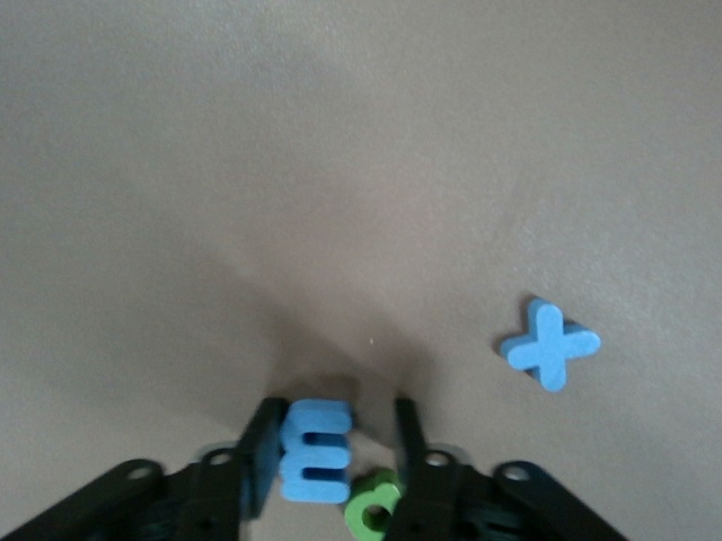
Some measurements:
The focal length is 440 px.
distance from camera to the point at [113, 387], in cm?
15.2
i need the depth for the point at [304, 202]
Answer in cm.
13.7
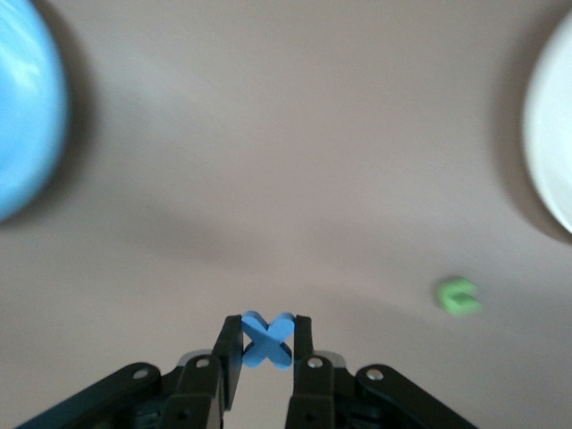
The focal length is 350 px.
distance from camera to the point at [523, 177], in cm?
25.6
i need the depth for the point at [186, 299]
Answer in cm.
27.8
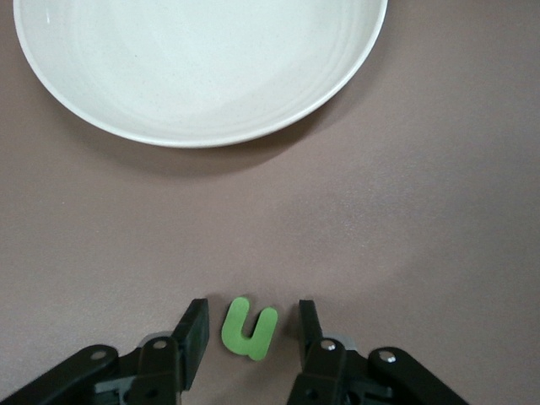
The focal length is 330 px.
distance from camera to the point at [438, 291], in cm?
15.8
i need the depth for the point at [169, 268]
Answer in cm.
16.2
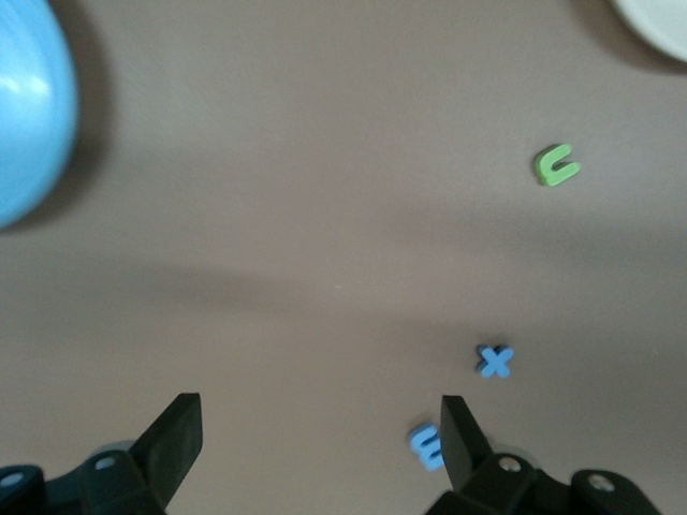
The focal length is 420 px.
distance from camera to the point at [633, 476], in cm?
35.9
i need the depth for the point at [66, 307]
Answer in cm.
31.5
